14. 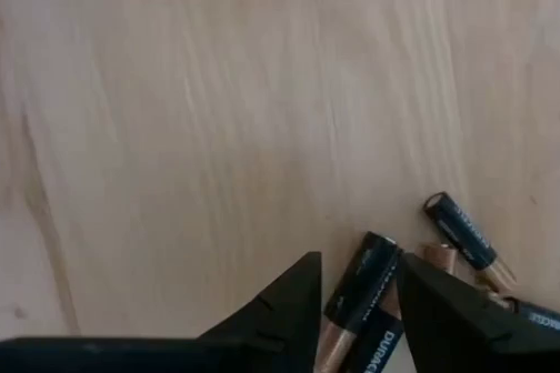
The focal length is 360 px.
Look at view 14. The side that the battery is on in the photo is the right.
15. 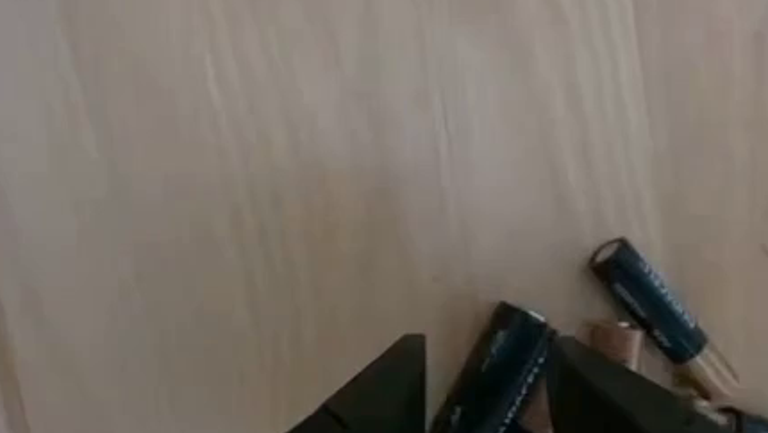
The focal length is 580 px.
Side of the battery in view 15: right.
